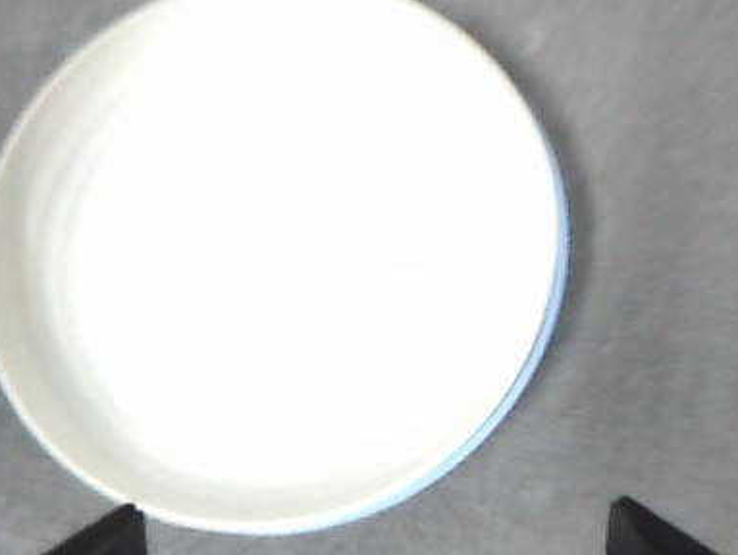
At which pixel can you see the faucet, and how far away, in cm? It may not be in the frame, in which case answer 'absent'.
absent
